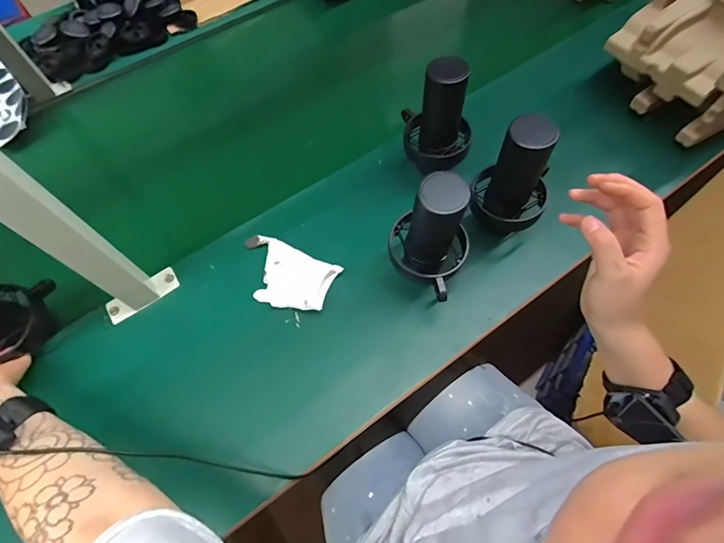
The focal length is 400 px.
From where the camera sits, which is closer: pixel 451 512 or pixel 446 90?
pixel 451 512

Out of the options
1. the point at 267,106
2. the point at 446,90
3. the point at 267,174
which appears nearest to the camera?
the point at 446,90

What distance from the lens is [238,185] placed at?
55.88 inches

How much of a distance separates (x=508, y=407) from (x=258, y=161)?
1.158 m

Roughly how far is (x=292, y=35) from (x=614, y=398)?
43.40 inches

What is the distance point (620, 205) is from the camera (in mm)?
342

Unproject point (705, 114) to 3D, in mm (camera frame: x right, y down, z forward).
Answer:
(495, -226, 569)

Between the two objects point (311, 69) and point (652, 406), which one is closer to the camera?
point (652, 406)

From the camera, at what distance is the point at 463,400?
564 millimetres

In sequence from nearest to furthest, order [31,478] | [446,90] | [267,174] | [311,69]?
1. [31,478]
2. [446,90]
3. [311,69]
4. [267,174]

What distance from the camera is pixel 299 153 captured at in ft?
4.409

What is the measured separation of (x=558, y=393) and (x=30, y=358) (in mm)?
1039

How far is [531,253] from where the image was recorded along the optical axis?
0.612 metres

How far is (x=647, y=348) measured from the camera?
35.7cm

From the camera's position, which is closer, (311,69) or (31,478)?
(31,478)

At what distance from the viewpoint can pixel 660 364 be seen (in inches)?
14.12

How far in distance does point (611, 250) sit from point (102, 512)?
1.511 ft

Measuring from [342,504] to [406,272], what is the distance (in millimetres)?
322

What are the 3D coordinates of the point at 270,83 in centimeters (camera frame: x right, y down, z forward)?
(-27.4, -56.5, 118.6)

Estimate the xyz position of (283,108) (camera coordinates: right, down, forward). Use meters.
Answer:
(-0.249, -0.515, 1.245)

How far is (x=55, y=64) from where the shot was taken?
0.780 meters

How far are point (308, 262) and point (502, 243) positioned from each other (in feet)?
0.976

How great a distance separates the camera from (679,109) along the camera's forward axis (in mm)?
609
